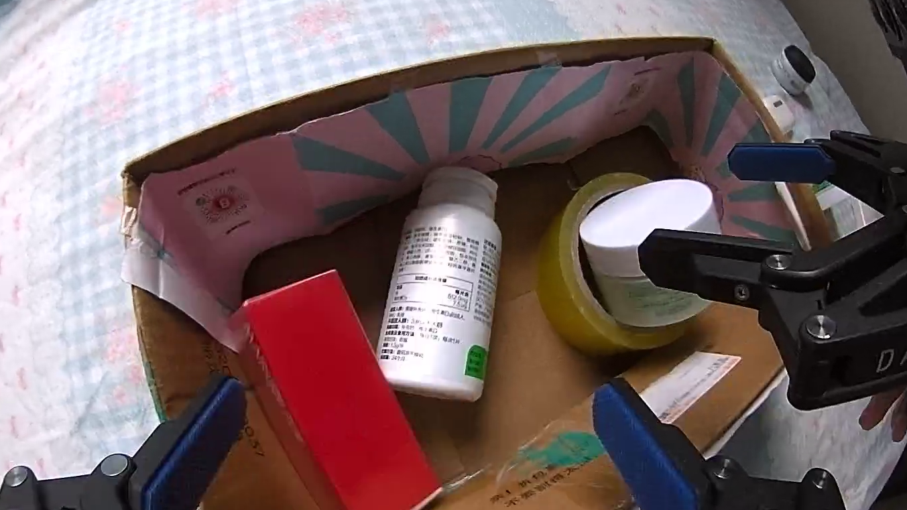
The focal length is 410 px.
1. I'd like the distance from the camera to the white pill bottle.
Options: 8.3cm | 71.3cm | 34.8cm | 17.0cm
17.0cm
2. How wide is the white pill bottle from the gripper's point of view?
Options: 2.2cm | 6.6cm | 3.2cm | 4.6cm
4.6cm
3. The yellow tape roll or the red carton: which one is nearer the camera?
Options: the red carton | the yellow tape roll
the red carton
